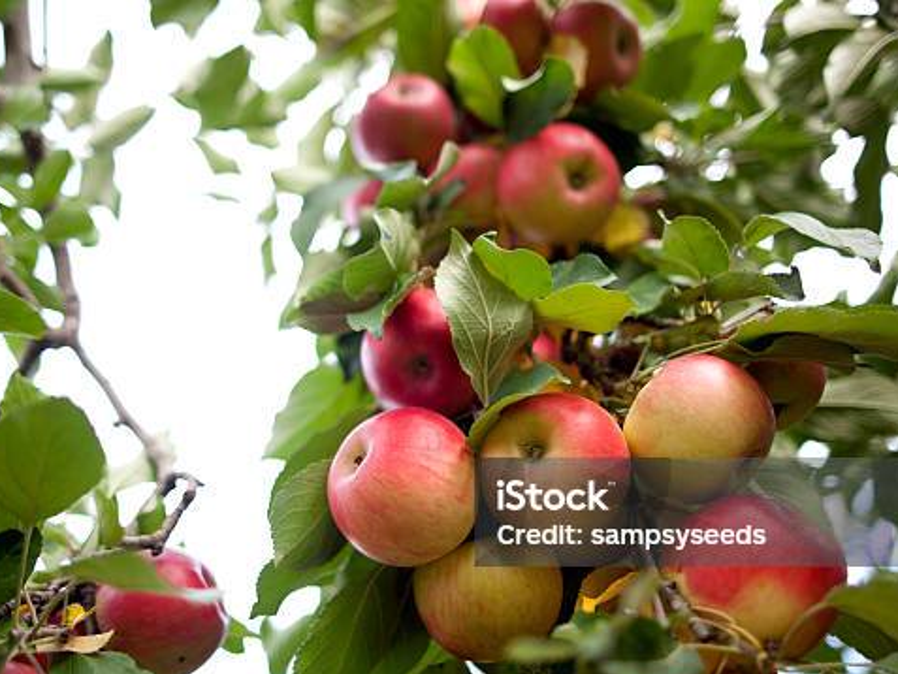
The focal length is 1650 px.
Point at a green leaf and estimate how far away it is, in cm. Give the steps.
Position in the image: (481, 317)
Edge pixels: (454, 234), (494, 396)
Apparent size = sqrt((494 - 454)^2 + (396 - 234)^2) = 167 px
Real size ≈ 7.6 cm
Distance from the camera = focal length * real size / apparent size = 1650 * 7.6 / 167 = 75.1 cm
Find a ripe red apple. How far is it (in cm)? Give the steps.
Position in the image: (763, 571)
Edge pixels: (680, 524), (834, 614)
Apparent size = sqrt((834 - 680)^2 + (614 - 524)^2) = 178 px
Real size ≈ 7.5 cm
Distance from the camera = focal length * real size / apparent size = 1650 * 7.5 / 178 = 69.5 cm
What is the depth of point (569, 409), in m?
0.718
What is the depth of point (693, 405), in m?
0.705
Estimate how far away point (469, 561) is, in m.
0.722
